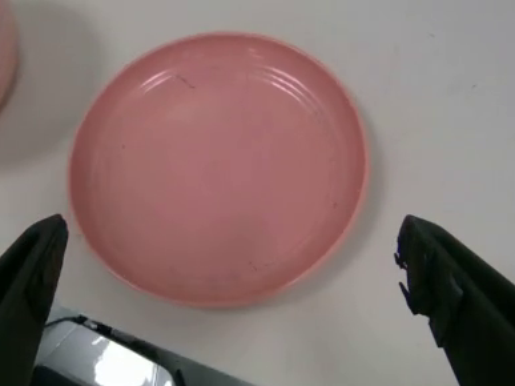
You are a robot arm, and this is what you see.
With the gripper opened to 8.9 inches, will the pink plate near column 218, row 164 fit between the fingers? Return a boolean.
True
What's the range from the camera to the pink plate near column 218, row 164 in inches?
Roughly 10.2 inches
